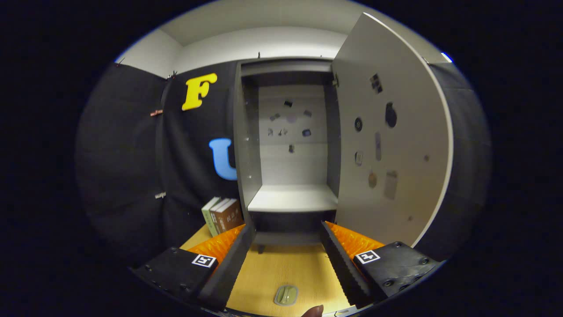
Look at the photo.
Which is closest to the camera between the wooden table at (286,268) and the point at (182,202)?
I'd say the wooden table at (286,268).
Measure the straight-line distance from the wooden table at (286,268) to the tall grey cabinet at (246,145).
62.5 centimetres
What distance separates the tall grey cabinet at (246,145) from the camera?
I'd estimate 55.7 centimetres.
